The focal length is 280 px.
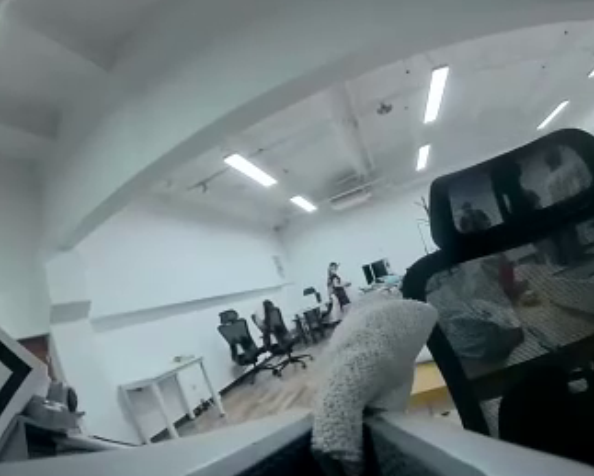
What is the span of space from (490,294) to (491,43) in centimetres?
378.2

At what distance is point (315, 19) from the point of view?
1.438 m

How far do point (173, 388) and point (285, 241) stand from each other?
3.698m

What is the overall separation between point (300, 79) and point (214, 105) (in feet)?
1.745

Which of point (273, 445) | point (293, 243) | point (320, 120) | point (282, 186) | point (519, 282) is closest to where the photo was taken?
point (273, 445)

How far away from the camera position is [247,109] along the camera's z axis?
158.3cm

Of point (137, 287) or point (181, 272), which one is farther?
point (181, 272)

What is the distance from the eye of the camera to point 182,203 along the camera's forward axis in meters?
4.332

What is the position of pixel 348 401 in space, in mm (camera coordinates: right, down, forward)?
(17, 59, 88)

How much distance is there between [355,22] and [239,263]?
4.332 meters

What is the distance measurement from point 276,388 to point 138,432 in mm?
1641

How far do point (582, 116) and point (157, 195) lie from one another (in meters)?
7.570

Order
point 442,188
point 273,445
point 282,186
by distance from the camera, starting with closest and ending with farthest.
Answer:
point 273,445 < point 442,188 < point 282,186

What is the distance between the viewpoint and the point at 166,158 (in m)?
1.761

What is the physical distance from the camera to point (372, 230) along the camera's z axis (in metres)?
5.471

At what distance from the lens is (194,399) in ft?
10.313

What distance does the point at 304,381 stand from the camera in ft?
10.190

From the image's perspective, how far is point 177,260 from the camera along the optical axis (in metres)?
3.822

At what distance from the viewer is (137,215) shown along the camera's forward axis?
3.460 m

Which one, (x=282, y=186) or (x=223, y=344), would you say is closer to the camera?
(x=223, y=344)

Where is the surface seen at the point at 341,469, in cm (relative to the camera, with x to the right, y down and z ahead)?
(1.3, 8.1, 7.8)

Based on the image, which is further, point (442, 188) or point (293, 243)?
point (293, 243)

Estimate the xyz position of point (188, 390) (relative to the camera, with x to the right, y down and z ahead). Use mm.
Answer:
(-1423, 1864, 3144)
